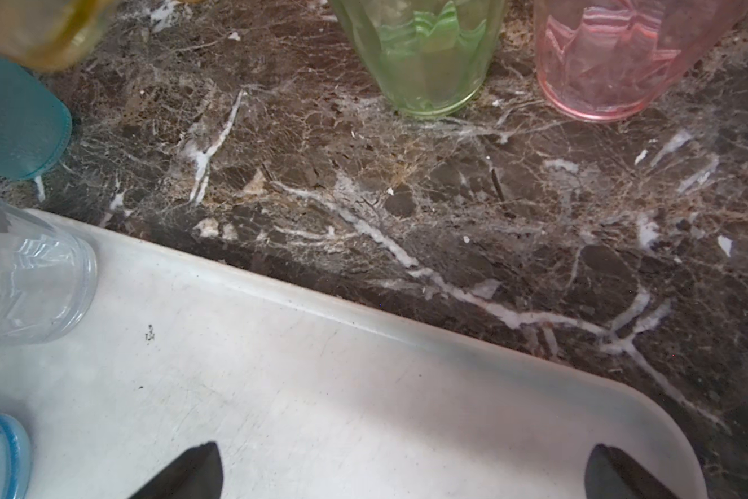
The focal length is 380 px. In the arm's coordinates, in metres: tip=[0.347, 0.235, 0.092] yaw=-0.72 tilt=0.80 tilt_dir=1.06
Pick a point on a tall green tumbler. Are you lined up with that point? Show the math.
Tall green tumbler: pixel (440, 14)
Spot straight below the gripper: (433, 431)
Error right in the picture ~ 0.015 m
Error up in the picture ~ 0.134 m
Picture right, in the arm's axes = (cos(yaw), sin(yaw)) = (cos(-0.72), sin(-0.72)) = (0.752, -0.659)
Picture up, in the arm's axes = (-sin(yaw), cos(yaw)) = (0.659, 0.752)
Move = error right * picture right + error up * picture up = 0.015 * (0.752, -0.659) + 0.134 * (0.659, 0.752) = (0.100, 0.091) m
New position = tip + move = (0.347, 0.235) + (0.100, 0.091) = (0.447, 0.326) m
Length of the move = sqrt(0.100**2 + 0.091**2) = 0.135 m
Lined up (within 0.02 m)? 0.135 >= 0.02, so no
